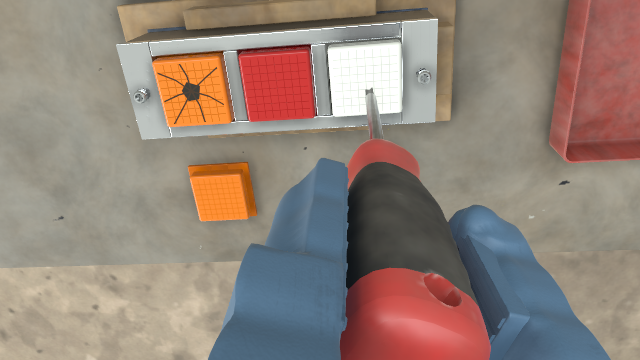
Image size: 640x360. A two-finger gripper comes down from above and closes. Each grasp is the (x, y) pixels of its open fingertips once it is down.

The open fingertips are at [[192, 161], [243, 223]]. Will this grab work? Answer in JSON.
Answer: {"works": true}

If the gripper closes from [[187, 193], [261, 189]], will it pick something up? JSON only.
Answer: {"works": true}

